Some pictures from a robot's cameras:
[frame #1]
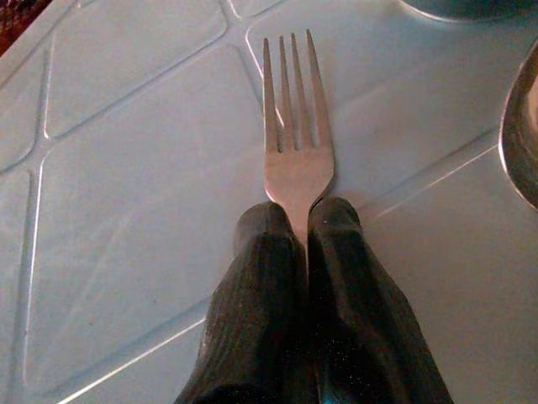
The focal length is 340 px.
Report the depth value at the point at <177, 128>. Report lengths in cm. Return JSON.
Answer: {"value_cm": 13.2}
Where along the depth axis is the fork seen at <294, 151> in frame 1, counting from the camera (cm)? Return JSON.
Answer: {"value_cm": 11.7}
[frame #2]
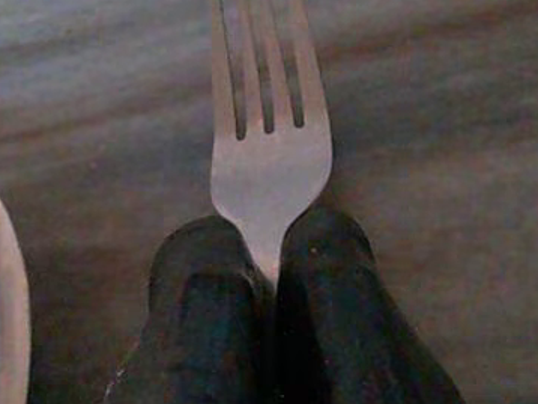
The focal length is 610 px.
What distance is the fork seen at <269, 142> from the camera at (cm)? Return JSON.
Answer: {"value_cm": 11.2}
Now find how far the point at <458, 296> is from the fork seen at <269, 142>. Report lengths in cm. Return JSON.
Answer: {"value_cm": 4.3}
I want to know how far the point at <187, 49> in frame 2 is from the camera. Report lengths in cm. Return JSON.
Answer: {"value_cm": 13.0}
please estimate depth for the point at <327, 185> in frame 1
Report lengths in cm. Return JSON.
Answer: {"value_cm": 11.0}
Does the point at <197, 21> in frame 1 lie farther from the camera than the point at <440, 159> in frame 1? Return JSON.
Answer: {"value": true}
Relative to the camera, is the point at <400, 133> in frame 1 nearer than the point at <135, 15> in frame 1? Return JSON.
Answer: {"value": true}
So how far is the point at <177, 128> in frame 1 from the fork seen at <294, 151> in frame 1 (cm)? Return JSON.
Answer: {"value_cm": 4.8}
